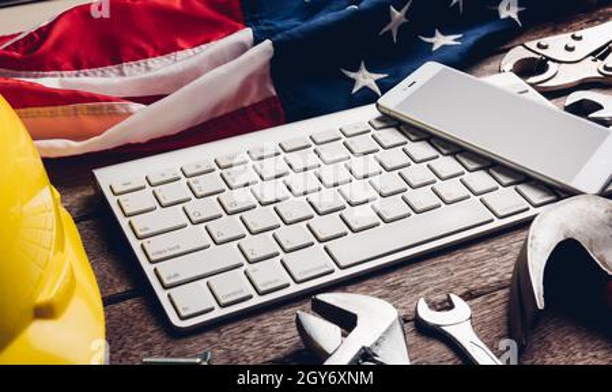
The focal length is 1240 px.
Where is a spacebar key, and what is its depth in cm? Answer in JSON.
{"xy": [408, 233], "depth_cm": 67.7}
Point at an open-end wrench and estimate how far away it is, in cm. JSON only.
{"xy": [359, 327], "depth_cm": 60.4}
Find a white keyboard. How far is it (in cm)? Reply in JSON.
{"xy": [302, 208], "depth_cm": 68.9}
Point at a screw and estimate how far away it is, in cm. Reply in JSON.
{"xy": [180, 361], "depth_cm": 59.6}
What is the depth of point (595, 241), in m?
0.64
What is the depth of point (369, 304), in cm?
62.0
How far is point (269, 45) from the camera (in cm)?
86.3
